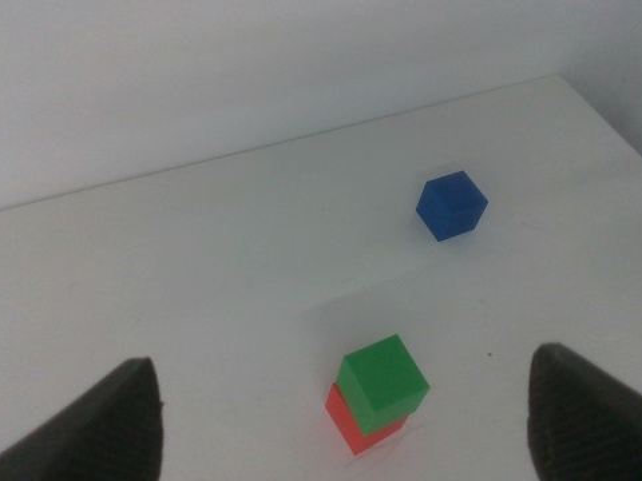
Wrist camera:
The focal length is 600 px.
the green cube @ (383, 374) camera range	0.461 meters
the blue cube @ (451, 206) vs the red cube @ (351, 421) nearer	the red cube
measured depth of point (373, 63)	0.713 meters
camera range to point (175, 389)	0.561 meters
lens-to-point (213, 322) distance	0.610 meters
